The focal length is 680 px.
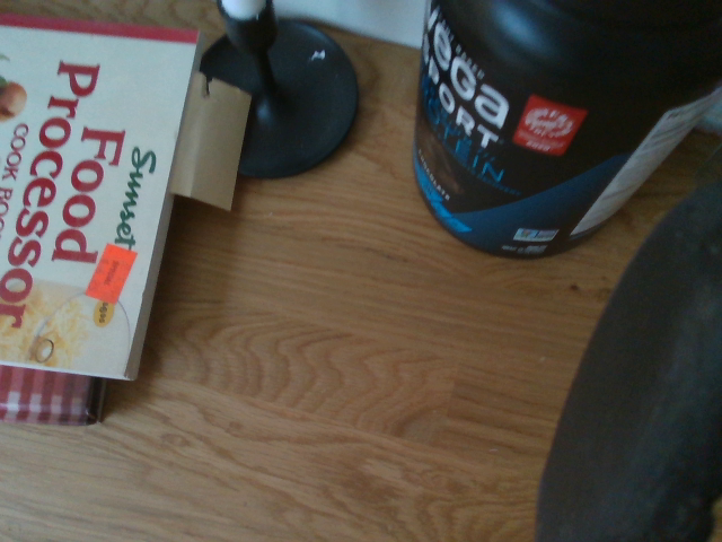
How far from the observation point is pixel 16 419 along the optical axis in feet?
1.205

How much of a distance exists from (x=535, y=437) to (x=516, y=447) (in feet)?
0.040

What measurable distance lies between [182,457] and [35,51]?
0.254m

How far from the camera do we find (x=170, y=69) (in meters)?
0.403

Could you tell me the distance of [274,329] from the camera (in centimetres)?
40.1

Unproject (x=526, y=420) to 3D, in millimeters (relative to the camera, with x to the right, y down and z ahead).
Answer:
(92, 88, 387)

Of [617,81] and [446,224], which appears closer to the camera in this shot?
[617,81]

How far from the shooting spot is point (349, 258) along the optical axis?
1.351 feet

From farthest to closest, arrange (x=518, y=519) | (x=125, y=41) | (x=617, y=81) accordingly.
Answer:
1. (x=125, y=41)
2. (x=518, y=519)
3. (x=617, y=81)

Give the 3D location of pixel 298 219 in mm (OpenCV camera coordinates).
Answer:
(-39, -28, 418)

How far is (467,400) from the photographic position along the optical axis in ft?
1.280

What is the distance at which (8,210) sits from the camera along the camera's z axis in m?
0.387

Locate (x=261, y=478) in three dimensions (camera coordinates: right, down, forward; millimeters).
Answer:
(-56, 118, 380)

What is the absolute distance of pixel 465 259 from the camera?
411 mm

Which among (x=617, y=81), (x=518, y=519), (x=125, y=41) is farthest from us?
(x=125, y=41)

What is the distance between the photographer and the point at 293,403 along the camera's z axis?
390 millimetres

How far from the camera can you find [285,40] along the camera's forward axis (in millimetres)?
434

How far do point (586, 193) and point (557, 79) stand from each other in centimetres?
9.0

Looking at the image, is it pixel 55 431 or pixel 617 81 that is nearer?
pixel 617 81

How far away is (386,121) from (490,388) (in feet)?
0.581

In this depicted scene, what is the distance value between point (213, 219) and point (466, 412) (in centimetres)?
18.9

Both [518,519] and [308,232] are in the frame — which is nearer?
[518,519]

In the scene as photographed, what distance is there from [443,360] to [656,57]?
0.223m
